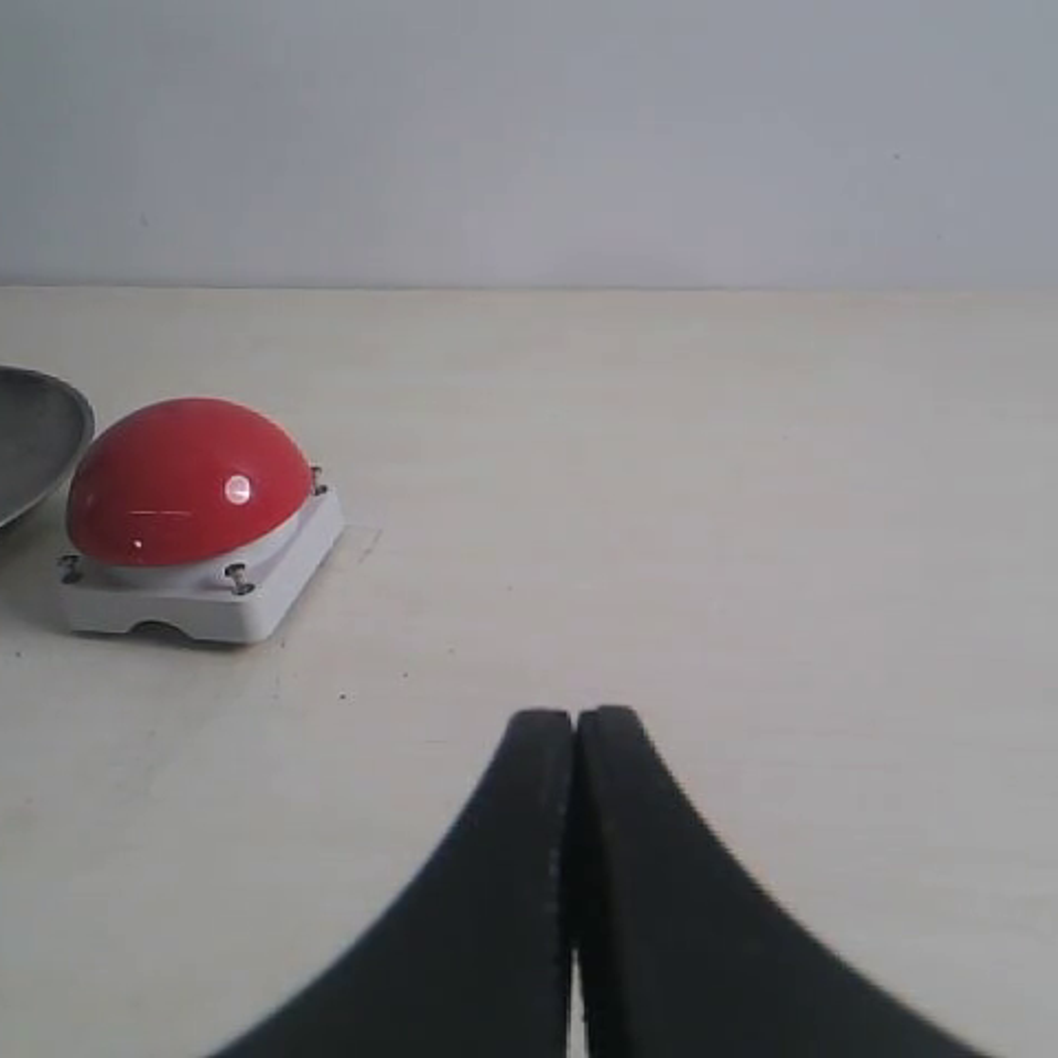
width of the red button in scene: 8.6 centimetres
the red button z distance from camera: 39.8 centimetres
